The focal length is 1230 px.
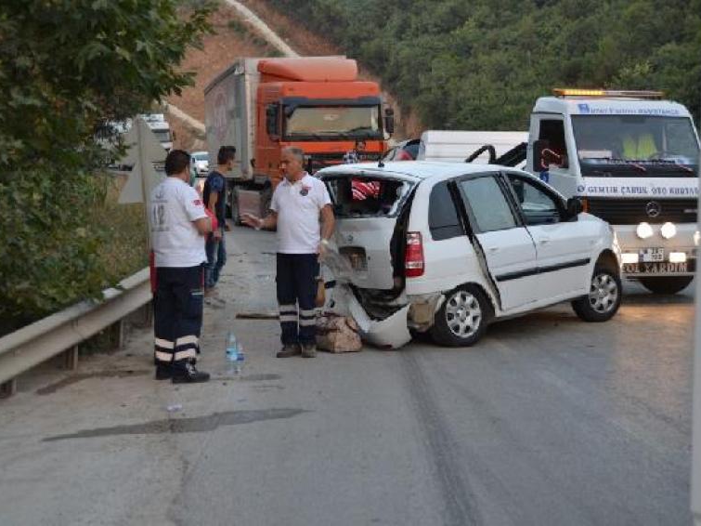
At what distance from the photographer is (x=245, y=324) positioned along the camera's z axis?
44.5 ft

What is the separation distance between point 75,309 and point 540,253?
15.3 ft

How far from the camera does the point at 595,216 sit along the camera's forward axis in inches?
542

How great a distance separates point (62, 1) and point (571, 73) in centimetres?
4411

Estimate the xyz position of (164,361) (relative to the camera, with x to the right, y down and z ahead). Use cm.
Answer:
(-154, 82, 1019)

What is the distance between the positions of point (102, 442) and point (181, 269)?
2390 millimetres

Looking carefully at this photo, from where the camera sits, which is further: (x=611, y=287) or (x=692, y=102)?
(x=692, y=102)

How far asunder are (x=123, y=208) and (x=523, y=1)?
43669mm

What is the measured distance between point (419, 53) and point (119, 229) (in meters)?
46.8

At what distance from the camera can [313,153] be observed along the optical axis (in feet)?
88.1

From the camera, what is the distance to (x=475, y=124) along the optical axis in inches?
2034

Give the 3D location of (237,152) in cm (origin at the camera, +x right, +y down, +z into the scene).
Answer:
(-282, -274, 3065)

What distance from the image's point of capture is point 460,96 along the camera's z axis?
2221 inches

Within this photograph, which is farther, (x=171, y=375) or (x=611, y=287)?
(x=611, y=287)

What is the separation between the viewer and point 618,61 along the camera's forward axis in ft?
155

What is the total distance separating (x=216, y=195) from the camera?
49.7 feet

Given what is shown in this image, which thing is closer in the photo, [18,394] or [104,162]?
[18,394]

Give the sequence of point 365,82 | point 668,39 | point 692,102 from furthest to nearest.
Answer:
point 668,39 → point 692,102 → point 365,82

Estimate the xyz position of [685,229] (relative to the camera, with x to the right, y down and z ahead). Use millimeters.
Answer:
(4019, -406, 14779)

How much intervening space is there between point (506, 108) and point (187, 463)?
43.7 meters

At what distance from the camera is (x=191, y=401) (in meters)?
9.25

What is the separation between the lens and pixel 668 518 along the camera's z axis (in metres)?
6.06

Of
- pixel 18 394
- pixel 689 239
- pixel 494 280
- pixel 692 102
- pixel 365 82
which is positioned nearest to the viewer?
pixel 18 394
